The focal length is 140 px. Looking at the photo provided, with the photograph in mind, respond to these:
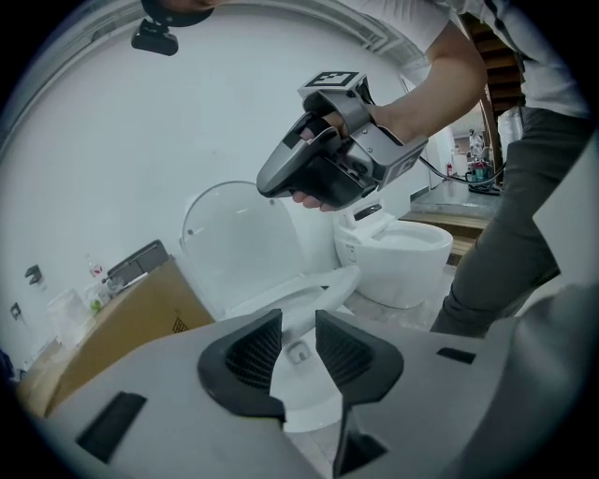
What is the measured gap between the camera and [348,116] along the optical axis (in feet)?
0.353

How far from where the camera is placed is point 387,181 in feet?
0.460

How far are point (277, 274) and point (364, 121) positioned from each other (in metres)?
0.474

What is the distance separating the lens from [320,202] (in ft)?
0.559

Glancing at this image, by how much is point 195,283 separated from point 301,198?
77.2 cm

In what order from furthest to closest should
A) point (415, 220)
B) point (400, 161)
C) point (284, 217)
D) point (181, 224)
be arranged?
point (415, 220), point (181, 224), point (284, 217), point (400, 161)

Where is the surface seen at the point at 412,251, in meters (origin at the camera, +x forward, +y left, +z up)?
(0.481, -0.455, -0.048)

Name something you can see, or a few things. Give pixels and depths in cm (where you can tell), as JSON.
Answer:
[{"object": "upright lid", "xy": [240, 243], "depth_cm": 42.9}, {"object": "seat", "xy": [314, 292]}]

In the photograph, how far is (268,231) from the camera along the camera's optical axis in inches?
18.11

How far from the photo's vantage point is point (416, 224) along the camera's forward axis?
0.669 m

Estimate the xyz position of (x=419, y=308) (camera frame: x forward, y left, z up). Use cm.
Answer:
(59.0, -66.0, -37.9)

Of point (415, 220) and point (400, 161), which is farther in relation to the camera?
point (415, 220)

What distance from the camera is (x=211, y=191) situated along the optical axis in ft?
1.252

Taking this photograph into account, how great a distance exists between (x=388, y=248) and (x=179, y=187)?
100.3 cm

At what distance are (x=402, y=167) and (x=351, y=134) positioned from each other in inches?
2.73

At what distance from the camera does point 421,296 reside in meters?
0.556

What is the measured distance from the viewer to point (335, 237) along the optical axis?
858 mm

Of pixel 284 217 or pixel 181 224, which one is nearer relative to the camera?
pixel 284 217
